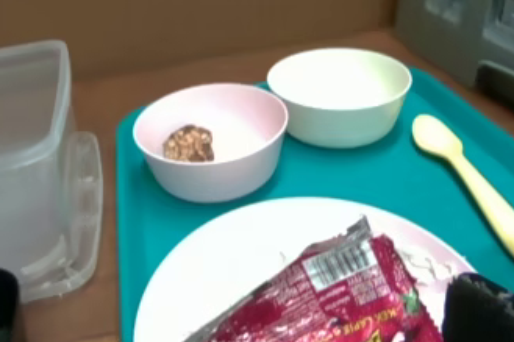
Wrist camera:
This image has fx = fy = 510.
1. Must the end effector translate rightward to align with the yellow spoon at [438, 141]?
(A) No
(B) Yes
B
2. how far away is the round plate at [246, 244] from the camera in this shot
(A) 31.2 cm
(B) 19.5 cm
A
3. Tell me the distance from the viewpoint to the white bowl at [339, 86].
(A) 22.8 cm
(B) 5.3 cm
(C) 11.0 cm
(D) 47.6 cm
D
4. Which way is the round plate from the fingertips, left or right, and how far?
(A) right: 2.6 cm
(B) left: 2.6 cm
A
